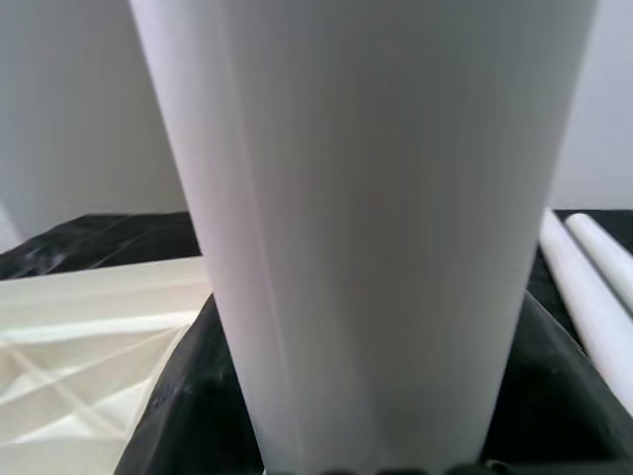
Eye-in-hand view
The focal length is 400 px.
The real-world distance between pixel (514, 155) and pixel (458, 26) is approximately 17 mm.
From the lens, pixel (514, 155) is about 48 mm away.
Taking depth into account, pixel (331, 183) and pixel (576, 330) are 255 mm apart.
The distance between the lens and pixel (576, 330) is 239 mm.
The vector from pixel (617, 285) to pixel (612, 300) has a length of 26 mm.
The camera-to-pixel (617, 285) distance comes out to 253 mm.
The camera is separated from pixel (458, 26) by 40 mm.
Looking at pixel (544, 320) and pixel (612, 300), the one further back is pixel (612, 300).
